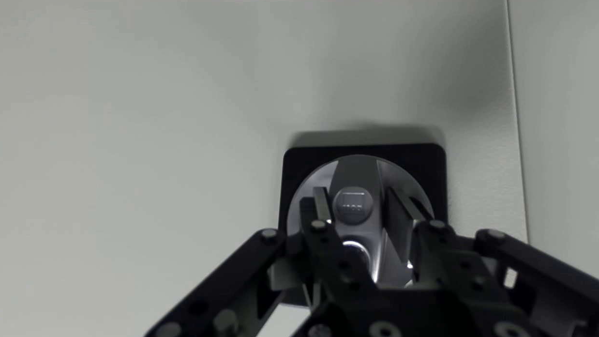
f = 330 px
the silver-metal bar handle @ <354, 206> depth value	15.3 centimetres
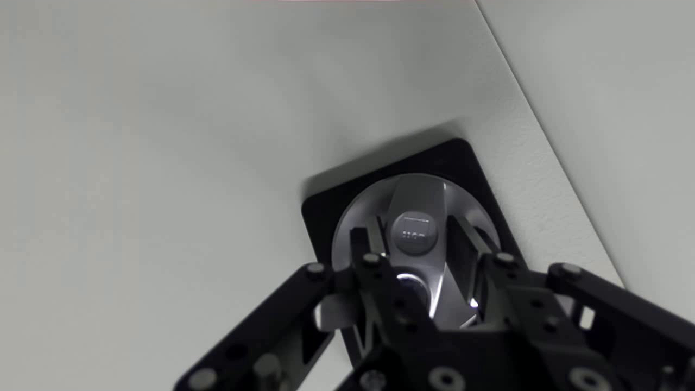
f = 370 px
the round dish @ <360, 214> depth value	16.8 centimetres
